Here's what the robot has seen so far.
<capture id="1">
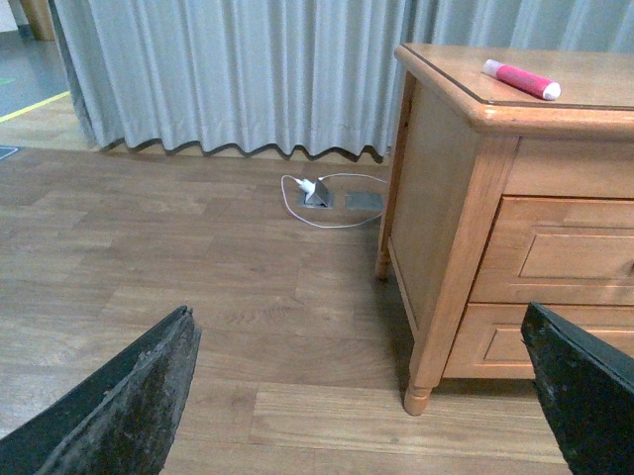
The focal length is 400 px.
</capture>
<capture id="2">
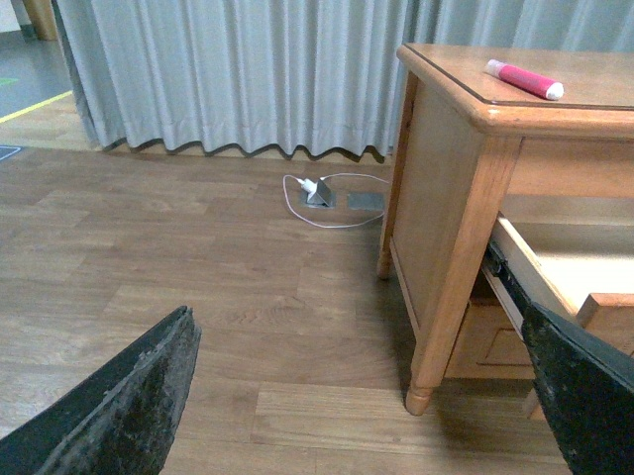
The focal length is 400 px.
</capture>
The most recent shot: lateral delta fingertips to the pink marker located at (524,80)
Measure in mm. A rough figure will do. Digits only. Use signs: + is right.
201
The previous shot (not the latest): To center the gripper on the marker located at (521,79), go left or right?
right
